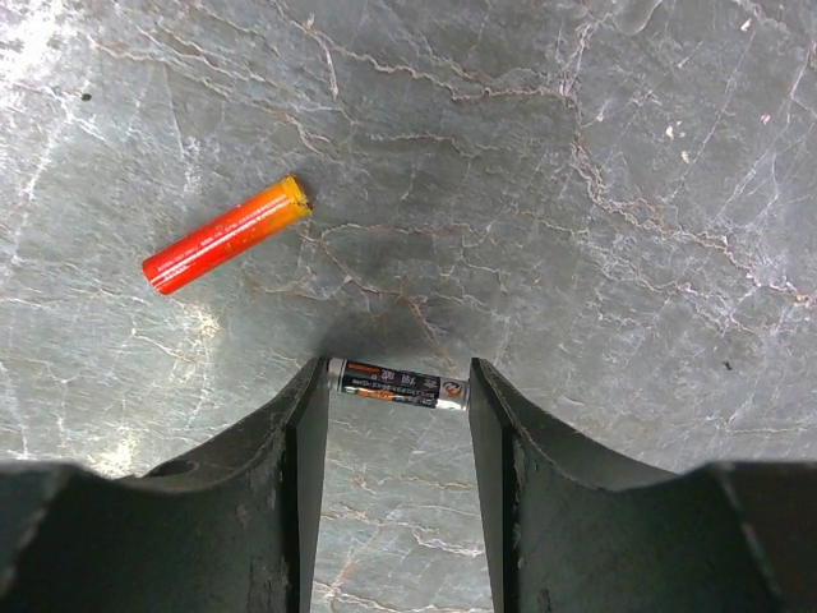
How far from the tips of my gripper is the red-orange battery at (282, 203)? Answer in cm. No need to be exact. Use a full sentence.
The distance from the fingertips to the red-orange battery at (282, 203) is 6cm.

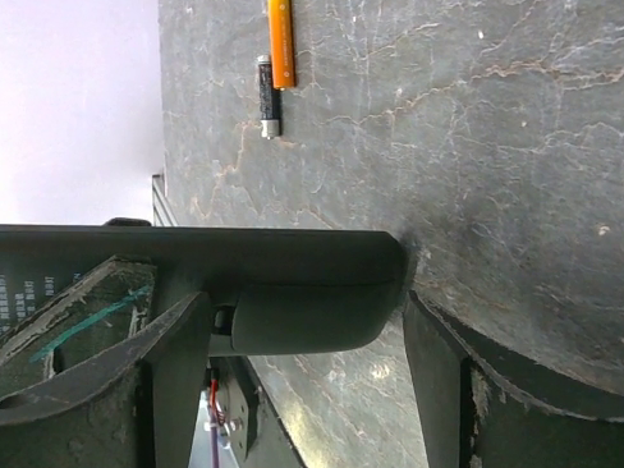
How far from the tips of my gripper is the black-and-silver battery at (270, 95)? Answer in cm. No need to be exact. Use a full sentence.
The distance from the fingertips to the black-and-silver battery at (270, 95) is 15cm.

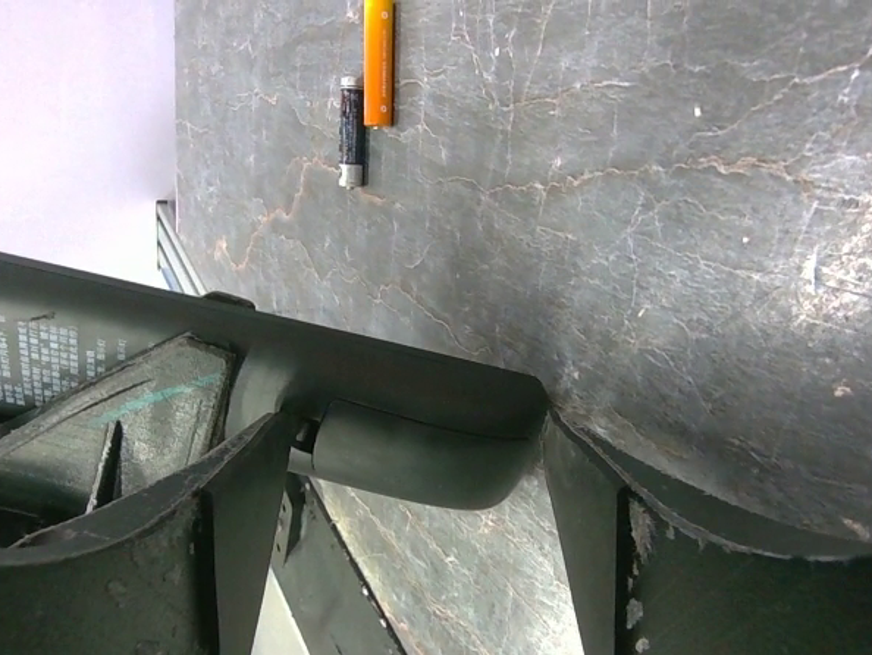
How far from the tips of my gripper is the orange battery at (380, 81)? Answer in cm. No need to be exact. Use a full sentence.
The distance from the fingertips to the orange battery at (380, 81) is 13cm.

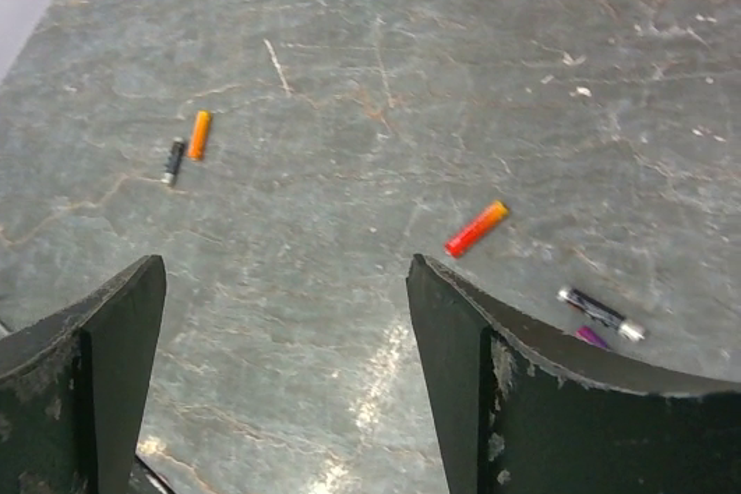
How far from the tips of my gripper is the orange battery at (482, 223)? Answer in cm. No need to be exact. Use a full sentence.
The distance from the fingertips to the orange battery at (482, 223) is 21cm.

